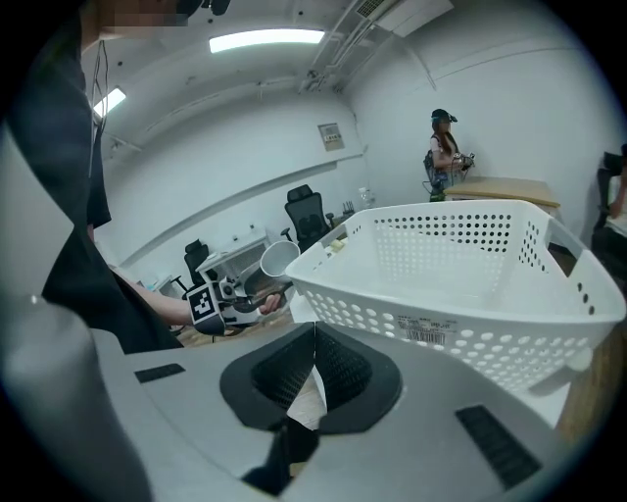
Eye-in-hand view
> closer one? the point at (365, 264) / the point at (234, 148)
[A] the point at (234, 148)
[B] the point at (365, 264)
B
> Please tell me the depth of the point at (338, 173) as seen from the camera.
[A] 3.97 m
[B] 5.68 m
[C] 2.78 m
C
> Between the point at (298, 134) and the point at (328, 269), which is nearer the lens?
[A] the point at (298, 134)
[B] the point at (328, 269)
B
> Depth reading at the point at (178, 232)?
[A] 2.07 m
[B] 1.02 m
A
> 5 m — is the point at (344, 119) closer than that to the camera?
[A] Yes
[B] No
A
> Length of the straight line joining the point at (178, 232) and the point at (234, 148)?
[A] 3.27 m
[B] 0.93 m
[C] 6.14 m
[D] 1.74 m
D
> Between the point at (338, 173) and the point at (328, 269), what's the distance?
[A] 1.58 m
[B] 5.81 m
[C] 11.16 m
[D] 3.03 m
D
